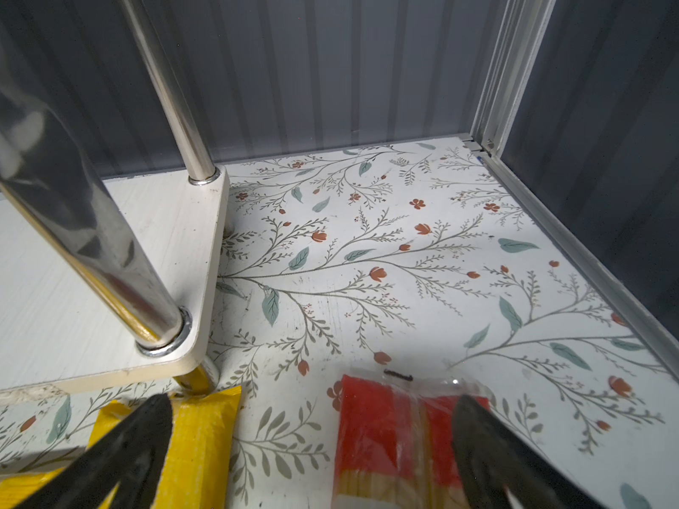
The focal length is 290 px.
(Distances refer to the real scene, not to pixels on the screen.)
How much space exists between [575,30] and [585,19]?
1.3cm

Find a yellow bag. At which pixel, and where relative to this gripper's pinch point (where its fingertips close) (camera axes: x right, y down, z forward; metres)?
(205, 423), offset (-0.069, 0.045, 0.068)

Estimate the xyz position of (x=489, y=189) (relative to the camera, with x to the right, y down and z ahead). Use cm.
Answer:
(16.8, -6.9, 34.2)

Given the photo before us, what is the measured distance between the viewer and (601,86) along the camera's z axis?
298mm

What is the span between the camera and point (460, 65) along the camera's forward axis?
40.5 cm

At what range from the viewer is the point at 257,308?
241 mm

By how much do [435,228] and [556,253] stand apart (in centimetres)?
10.2

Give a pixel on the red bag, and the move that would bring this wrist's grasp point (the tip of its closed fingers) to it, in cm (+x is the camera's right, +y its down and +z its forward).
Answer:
[377, 423], offset (3.1, 3.9, 6.8)

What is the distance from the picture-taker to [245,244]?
29.3 cm

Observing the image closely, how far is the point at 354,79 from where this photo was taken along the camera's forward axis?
39.8cm

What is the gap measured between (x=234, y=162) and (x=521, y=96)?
1.371 feet

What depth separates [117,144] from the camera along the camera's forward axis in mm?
410

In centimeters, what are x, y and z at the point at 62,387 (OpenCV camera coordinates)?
(-14.5, 6.5, 13.6)

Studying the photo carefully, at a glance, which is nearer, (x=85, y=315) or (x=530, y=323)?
(x=85, y=315)

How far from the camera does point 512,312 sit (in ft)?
0.77

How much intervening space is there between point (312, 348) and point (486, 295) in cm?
14.6

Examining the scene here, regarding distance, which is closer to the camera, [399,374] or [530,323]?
[399,374]

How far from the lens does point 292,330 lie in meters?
0.23

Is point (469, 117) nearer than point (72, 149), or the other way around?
point (72, 149)
